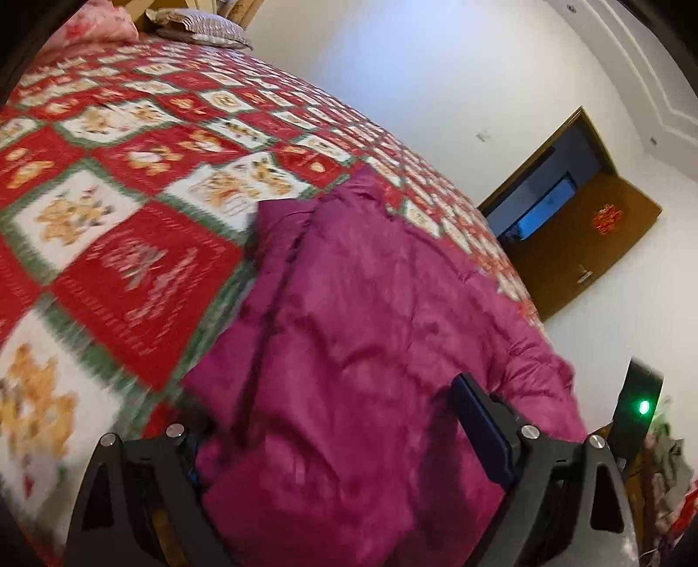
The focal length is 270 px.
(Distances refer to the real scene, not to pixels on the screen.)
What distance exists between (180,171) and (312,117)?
41.0cm

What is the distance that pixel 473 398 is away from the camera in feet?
0.302

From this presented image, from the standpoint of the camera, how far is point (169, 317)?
9.6 cm

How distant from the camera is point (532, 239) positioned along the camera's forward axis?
2.244m

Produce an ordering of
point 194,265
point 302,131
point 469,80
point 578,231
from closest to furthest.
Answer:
point 194,265, point 302,131, point 469,80, point 578,231

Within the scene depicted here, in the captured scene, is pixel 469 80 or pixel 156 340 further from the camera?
pixel 469 80

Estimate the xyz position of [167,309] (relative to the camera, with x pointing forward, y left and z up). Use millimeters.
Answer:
(97, 78, -3)

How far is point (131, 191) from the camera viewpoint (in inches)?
4.36

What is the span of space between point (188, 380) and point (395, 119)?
197.9 cm

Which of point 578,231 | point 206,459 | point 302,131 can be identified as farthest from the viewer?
point 578,231

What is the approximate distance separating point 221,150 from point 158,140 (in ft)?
0.200

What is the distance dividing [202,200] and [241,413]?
0.447ft

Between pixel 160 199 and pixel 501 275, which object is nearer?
pixel 160 199

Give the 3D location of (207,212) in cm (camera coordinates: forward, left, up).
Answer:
(14.2, 8.8, 5.4)

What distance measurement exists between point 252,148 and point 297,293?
8.28 inches

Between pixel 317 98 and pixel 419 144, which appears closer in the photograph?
pixel 317 98

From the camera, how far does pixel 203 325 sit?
0.105 metres

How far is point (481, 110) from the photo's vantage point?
1.418m

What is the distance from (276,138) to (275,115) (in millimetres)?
119

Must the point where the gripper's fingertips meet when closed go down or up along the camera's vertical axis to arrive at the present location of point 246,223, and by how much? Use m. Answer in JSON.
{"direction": "up", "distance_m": 0.084}

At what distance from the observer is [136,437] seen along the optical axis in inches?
2.42

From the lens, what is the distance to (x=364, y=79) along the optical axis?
4.427ft

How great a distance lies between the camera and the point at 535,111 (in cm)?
130.9

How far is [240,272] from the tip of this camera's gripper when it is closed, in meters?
0.077

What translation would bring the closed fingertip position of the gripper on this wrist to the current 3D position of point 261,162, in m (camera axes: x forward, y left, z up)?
(0.087, 0.084, 0.162)

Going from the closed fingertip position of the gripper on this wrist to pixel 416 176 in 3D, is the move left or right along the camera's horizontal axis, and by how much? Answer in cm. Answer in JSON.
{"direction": "right", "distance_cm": 16.4}

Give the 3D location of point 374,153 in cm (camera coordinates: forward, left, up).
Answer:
(52.7, -4.7, 32.1)
